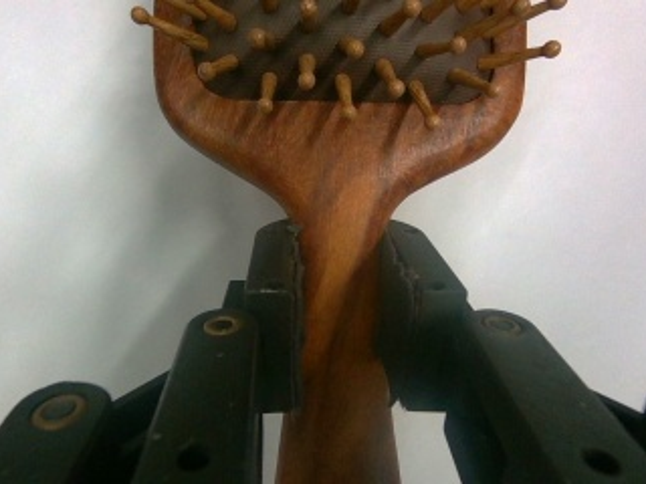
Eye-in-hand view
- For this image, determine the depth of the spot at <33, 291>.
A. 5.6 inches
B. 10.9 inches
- A
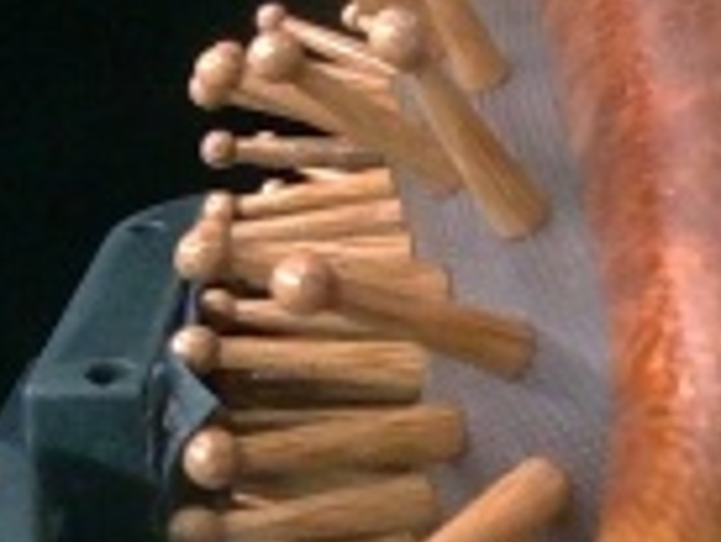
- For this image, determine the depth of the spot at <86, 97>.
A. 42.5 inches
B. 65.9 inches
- A
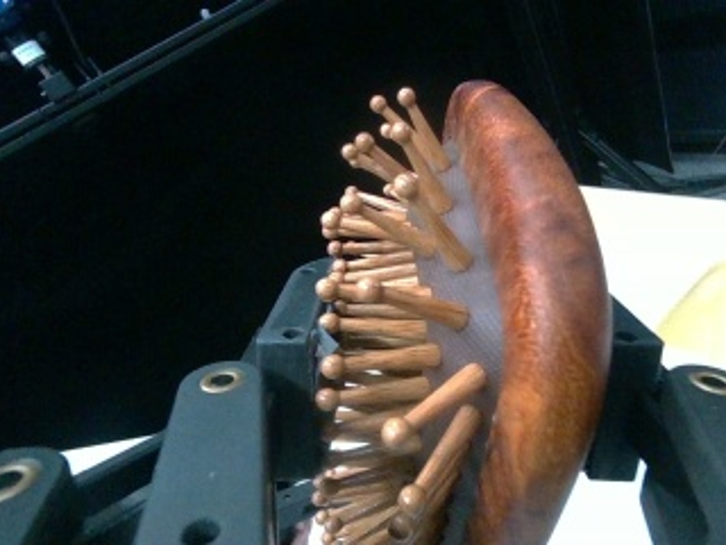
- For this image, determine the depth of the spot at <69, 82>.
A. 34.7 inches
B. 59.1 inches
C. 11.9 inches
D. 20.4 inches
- A
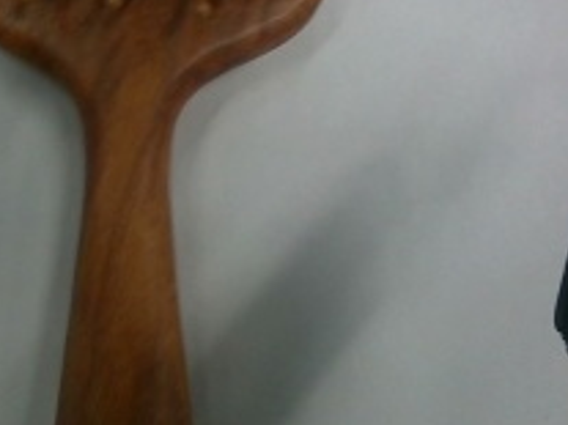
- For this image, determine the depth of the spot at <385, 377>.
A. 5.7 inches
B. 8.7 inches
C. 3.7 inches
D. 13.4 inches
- A
